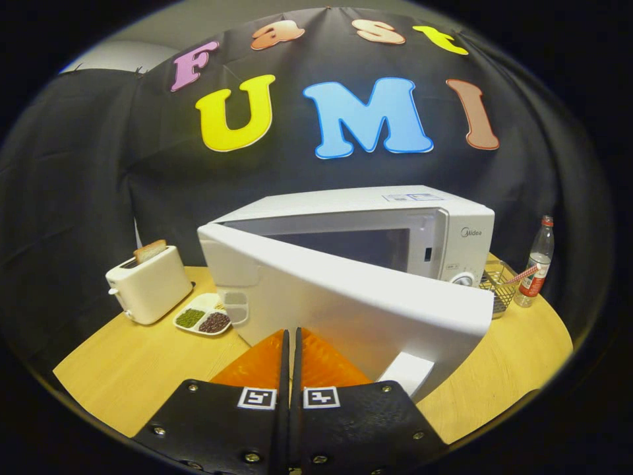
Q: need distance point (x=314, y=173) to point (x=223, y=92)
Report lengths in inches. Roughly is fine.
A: Around 20 in.
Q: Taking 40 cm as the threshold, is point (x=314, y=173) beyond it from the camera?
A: yes
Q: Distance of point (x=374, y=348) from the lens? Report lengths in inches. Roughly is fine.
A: Roughly 4 in.
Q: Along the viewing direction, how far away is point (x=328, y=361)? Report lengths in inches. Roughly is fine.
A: I'd say 4 in.
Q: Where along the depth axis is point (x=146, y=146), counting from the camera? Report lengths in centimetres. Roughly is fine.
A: Somewhere near 63 cm.
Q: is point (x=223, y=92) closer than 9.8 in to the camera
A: no
